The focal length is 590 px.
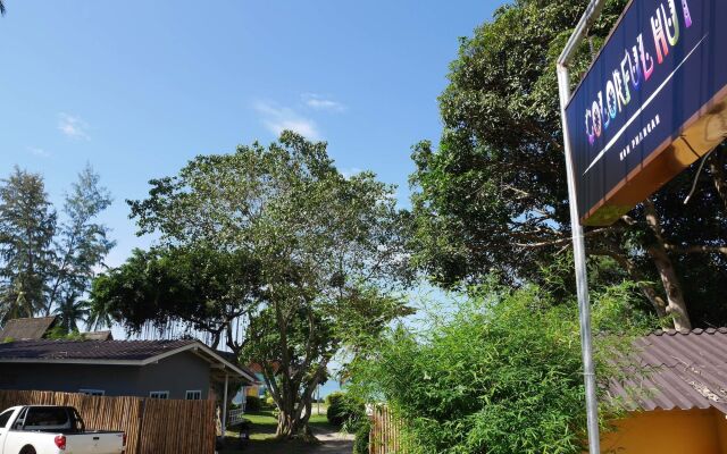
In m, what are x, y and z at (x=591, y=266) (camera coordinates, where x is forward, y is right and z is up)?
(18.36, 7.06, -1.21)

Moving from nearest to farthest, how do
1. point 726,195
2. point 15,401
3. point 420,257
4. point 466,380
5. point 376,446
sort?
point 466,380, point 376,446, point 726,195, point 420,257, point 15,401

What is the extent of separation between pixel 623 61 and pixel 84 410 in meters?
17.9

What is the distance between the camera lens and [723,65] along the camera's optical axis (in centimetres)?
243

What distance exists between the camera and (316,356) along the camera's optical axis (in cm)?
3281

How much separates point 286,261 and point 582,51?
1578 centimetres

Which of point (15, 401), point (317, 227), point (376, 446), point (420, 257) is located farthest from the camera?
point (317, 227)

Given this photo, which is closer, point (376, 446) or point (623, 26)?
point (623, 26)

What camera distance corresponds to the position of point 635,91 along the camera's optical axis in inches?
129

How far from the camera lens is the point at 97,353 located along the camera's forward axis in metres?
21.0

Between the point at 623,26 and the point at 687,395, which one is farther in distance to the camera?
the point at 687,395

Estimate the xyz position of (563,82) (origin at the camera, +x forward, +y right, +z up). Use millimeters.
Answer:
(4953, 1677, 1211)

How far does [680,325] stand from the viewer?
14062 millimetres

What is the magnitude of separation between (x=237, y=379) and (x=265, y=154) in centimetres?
1026

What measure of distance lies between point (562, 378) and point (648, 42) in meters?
3.23

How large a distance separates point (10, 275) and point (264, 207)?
3546 cm

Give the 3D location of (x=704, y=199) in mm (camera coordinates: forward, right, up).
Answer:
(15430, 8893, 725)

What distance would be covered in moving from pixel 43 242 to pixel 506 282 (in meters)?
46.0

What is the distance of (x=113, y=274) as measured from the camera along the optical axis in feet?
113

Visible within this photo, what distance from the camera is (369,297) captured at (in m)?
8.54

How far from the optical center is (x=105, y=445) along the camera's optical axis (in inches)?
541

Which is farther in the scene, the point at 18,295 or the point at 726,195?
the point at 18,295

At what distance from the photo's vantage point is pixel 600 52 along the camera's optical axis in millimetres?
3826
